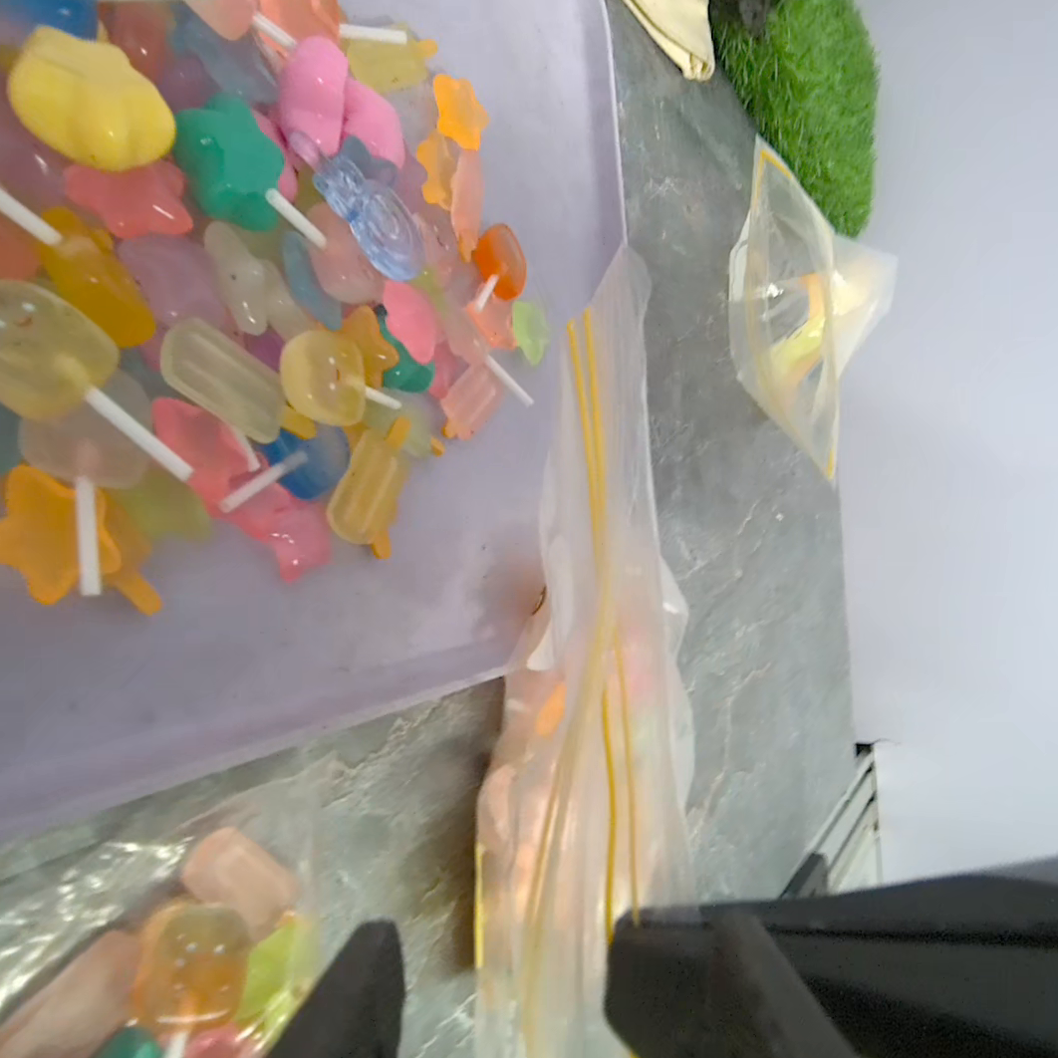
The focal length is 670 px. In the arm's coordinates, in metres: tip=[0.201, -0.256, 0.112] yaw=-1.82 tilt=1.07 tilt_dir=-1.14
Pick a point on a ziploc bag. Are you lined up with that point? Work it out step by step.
Ziploc bag: at (66, 1041)
Going straight down, the gripper lands at: (206, 858)
Gap right in the picture ≈ -0.025 m
Gap up in the picture ≈ -0.025 m
Picture right, in the arm's axes = (cos(yaw), sin(yaw)) = (cos(-1.82), sin(-1.82)) = (-0.247, -0.969)
Picture up, in the arm's axes = (-sin(yaw), cos(yaw)) = (0.969, -0.247)
Move = gap right × picture right + gap up × picture up = -0.025 × (-0.247, -0.969) + (-0.025) × (0.969, -0.247) = (-0.018, 0.030) m
New position = tip + move = (0.201, -0.256) + (-0.018, 0.030) = (0.183, -0.226) m
Length of the move = √((-0.018)² + 0.030²) = 0.035 m
Lined up (within 0.02 m)? 0.035 ≥ 0.02, so no
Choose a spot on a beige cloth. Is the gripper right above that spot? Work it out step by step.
Beige cloth: at (677, 32)
Going straight down, the gripper lands at: (206, 858)
Gap right in the picture ≈ 0.218 m
Gap up in the picture ≈ 0.344 m
Picture right, in the arm's axes = (cos(yaw), sin(yaw)) = (cos(-1.82), sin(-1.82)) = (-0.247, -0.969)
Picture up, in the arm's axes = (-sin(yaw), cos(yaw)) = (0.969, -0.247)
Move = gap right × picture right + gap up × picture up = 0.218 × (-0.247, -0.969) + 0.344 × (0.969, -0.247) = (0.279, -0.296) m
New position = tip + move = (0.201, -0.256) + (0.279, -0.296) = (0.480, -0.552) m
Length of the move = √(0.279² + (-0.296)²) = 0.407 m
Lined up (within 0.02 m)? 0.407 ≥ 0.02, so no
